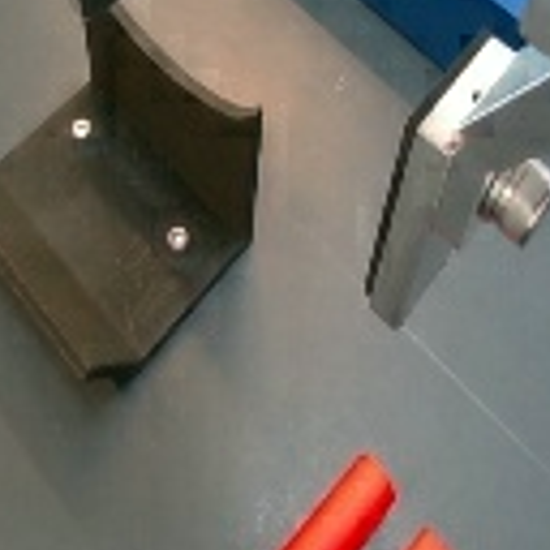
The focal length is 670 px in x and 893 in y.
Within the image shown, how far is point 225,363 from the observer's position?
315 millimetres

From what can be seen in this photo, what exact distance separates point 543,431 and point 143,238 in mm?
198

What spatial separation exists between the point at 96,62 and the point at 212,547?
0.200 meters

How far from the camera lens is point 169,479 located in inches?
11.44

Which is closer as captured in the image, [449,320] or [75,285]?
[75,285]

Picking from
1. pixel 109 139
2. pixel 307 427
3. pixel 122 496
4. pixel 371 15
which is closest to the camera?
pixel 122 496

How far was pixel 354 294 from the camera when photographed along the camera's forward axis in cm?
33.8

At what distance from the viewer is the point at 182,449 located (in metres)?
0.297

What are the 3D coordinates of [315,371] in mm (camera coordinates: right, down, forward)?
(18, 34, 318)

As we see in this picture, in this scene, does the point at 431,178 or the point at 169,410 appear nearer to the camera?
the point at 431,178

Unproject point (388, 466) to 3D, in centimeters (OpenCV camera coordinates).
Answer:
(4.9, 6.3, 30.3)

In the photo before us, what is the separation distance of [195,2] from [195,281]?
159 mm

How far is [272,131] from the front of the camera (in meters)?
0.376

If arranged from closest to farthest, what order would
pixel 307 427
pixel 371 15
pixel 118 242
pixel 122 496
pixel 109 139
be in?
pixel 122 496, pixel 307 427, pixel 118 242, pixel 109 139, pixel 371 15

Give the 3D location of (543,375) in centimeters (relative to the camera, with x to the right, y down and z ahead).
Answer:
(12.5, 3.5, 32.9)

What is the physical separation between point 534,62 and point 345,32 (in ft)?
1.071

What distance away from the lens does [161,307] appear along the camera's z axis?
0.316 m

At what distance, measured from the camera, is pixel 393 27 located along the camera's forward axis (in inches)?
16.46

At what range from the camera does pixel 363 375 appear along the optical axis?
12.59 inches

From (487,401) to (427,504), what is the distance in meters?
0.050

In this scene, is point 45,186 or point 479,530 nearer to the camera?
point 479,530

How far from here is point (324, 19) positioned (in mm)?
417

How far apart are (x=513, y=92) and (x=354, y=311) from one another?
236 mm
